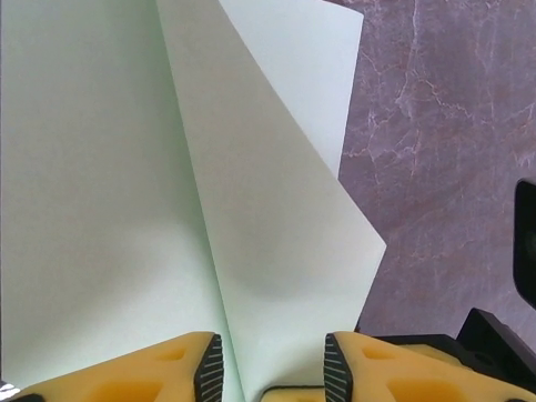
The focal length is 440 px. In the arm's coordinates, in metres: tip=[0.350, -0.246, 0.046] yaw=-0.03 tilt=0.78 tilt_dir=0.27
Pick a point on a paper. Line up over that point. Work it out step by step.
Paper: at (109, 272)
Going straight down, the gripper lands at: (188, 298)
Offset right in the image ~ -0.019 m
Offset up in the image ~ 0.013 m
Image right, in the arm's axes = (cos(yaw), sin(yaw)) = (cos(-0.03), sin(-0.03)) = (1.000, -0.030)
Image up, in the arm's axes = (-sin(yaw), cos(yaw)) = (0.030, 1.000)
Move = offset right * image right + offset up * image up = -0.019 * (1.000, -0.030) + 0.013 * (0.030, 1.000) = (-0.019, 0.014) m
Target = tip + move = (0.350, -0.246) + (-0.019, 0.014) = (0.331, -0.232) m
Length of the move = sqrt((-0.019)**2 + 0.014**2) = 0.024 m
Lined up before the move (within 0.02 m)? 0.024 >= 0.02, so no
